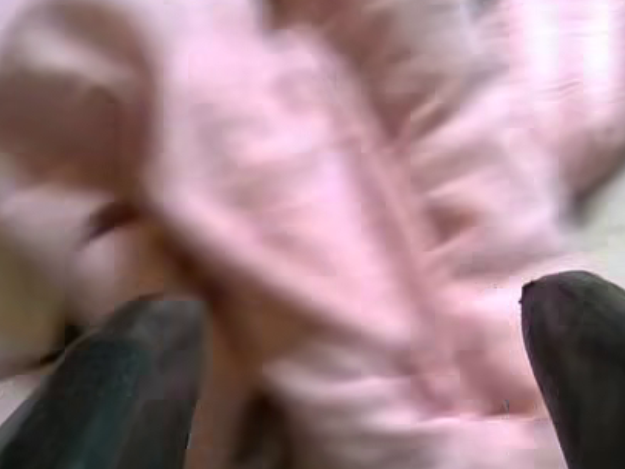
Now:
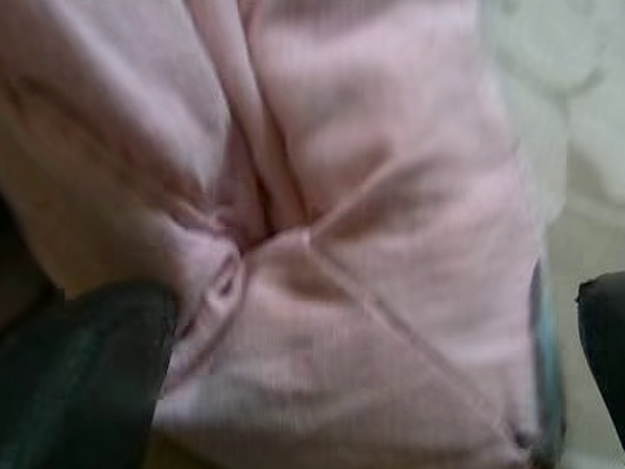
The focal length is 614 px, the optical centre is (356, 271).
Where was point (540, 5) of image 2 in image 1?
[620, 242]
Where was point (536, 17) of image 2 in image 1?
[617, 252]
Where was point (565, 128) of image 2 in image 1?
out of view
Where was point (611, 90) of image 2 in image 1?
out of view
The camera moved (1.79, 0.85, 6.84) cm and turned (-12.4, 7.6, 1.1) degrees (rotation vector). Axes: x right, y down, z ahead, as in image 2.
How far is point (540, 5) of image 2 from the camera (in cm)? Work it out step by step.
Same point in image 1: (620, 242)
Lens distortion: small
Without the rotation = (620, 242) rotated by (12.4, -7.6, -1.1) degrees = (533, 105)
Shift in y = 105 - 5 = 100 px
Pixels from centre = 105 - 271 = -166 px
Depth = (focal length * move down - pixels from centre * move ahead) / shift = (614 * 0.85 - (-166) * 6.84) / 100 = (521.9 - (-1135.44)) / 100 = 1657.34 / 100 = 16.6 cm
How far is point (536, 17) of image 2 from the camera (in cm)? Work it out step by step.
Same point in image 1: (617, 252)
Lens distortion: small
Without the rotation = (617, 252) rotated by (12.4, -7.6, -1.1) degrees = (530, 116)
Shift in y = 116 - 17 = 99 px
Pixels from centre = 116 - 271 = -155 px
Depth = (focal length * move down - pixels from centre * move ahead) / shift = (614 * 0.85 - (-155) * 6.84) / 99 = (521.9 - (-1060.2)) / 99 = 1582.1 / 99 = 16.0 cm
